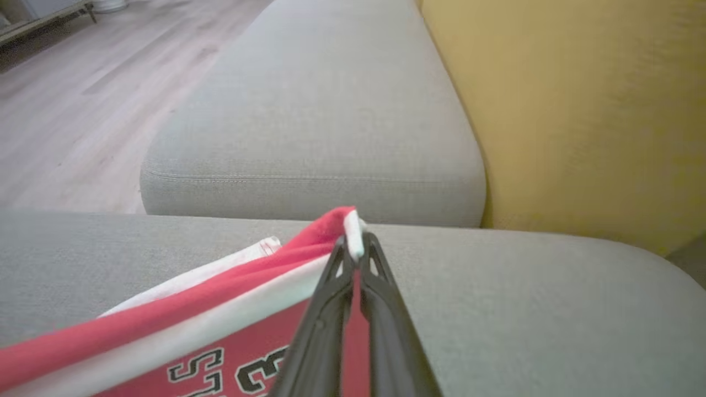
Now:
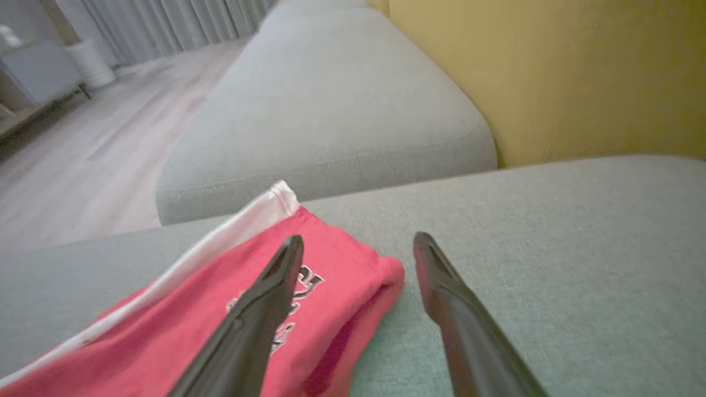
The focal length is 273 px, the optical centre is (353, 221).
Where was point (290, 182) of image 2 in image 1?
[276, 190]
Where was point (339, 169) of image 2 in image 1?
[327, 187]
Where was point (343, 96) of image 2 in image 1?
[349, 105]
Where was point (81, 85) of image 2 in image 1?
[88, 4]
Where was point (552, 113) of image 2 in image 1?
[546, 180]
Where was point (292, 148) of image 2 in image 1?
[284, 155]
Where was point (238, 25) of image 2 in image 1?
out of view
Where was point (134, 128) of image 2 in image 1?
[136, 66]
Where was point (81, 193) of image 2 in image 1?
[72, 129]
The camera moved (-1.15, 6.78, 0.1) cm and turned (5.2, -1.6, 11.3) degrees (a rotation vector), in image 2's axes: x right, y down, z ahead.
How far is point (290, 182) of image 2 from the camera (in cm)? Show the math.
Match in image 1: (276, 190)
Lens distortion: small
With the camera's turn undone = (276, 190) rotated by (-5.2, 1.6, -11.3) degrees = (282, 230)
Shift in y = 230 - 182 = 48 px
Pixels from centre = 230 - 221 = 9 px
Depth = (focal length × move down - pixels from centre × move ahead) / shift = (273 × 6.78 - 9 × 0.1) / 48 = (1850.94 - 0.9) / 48 = 1850.04 / 48 = 38.5 cm
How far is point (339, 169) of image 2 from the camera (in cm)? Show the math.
Match in image 1: (327, 187)
Lens distortion: small
With the camera's turn undone = (327, 187) rotated by (-5.2, 1.6, -11.3) degrees = (331, 217)
Shift in y = 217 - 169 = 48 px
Pixels from centre = 217 - 221 = -4 px
Depth = (focal length × move down - pixels from centre × move ahead) / shift = (273 × 6.78 - (-4) × 0.1) / 48 = (1850.94 - (-0.4)) / 48 = 1851.34 / 48 = 38.6 cm
